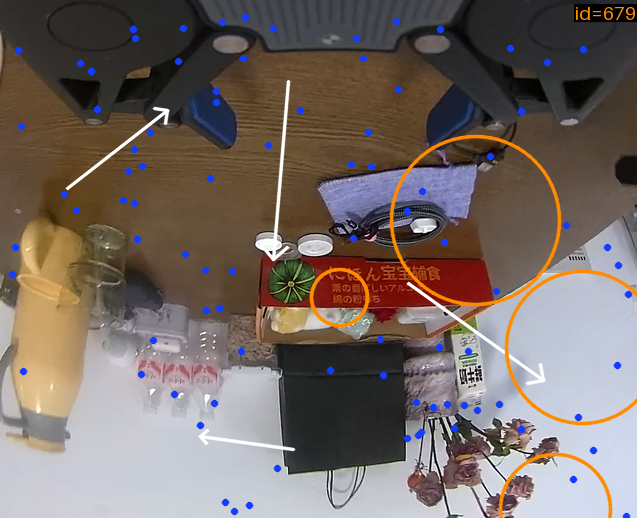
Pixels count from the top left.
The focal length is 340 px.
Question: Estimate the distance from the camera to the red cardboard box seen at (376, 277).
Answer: Around 43.3 cm.

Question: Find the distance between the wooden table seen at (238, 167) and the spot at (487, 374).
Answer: Around 87.9 cm.

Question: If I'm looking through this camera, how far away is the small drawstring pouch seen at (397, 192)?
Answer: Around 30.9 cm.

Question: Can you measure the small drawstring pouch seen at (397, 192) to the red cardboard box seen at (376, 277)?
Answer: Around 15.0 cm.

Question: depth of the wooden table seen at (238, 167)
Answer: Around 27.7 cm.

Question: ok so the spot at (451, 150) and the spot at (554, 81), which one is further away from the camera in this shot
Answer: The spot at (451, 150).

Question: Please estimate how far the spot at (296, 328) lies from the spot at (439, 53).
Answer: Around 52.8 cm.

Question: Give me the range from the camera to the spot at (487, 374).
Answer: Around 84.1 cm.

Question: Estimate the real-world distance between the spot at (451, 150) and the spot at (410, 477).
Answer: Around 54.5 cm.

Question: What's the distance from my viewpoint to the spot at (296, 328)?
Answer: Around 55.5 cm.

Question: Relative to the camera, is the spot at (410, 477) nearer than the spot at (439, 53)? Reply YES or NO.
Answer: NO.

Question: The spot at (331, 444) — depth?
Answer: Around 59.9 cm.

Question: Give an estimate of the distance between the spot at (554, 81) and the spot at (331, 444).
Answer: Around 67.7 cm.

